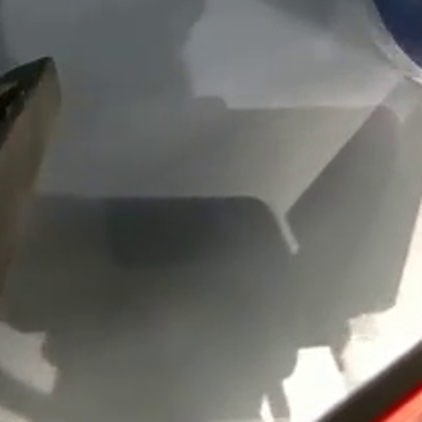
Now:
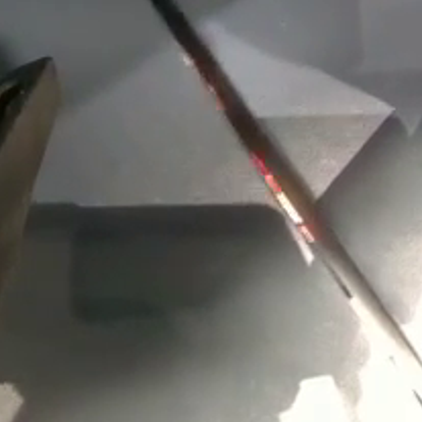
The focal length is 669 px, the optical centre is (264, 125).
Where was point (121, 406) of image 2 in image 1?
[325, 88]
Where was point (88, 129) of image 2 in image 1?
out of view
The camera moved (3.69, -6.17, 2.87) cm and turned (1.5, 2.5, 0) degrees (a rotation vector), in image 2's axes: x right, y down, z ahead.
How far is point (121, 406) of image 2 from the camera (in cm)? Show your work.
Same point in image 1: (325, 88)
Lens distortion: small
Without the rotation = (325, 88) rotated by (-1.5, -2.5, 0) degrees = (296, 106)
Shift in y = 106 - 406 = -300 px
Pixels from centre = 106 - 125 = -19 px
Depth = (focal length * move down - pixels from centre * move ahead) / shift = (669 * (-6.17) - (-19) * 2.87) / (-300) = (-4127.73 - (-54.53)) / (-300) = -4073.2 / (-300) = 13.6 cm
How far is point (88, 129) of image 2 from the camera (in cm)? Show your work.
Same point in image 1: out of view, so can't triangulate
Depth by eye ~ 13.8 cm
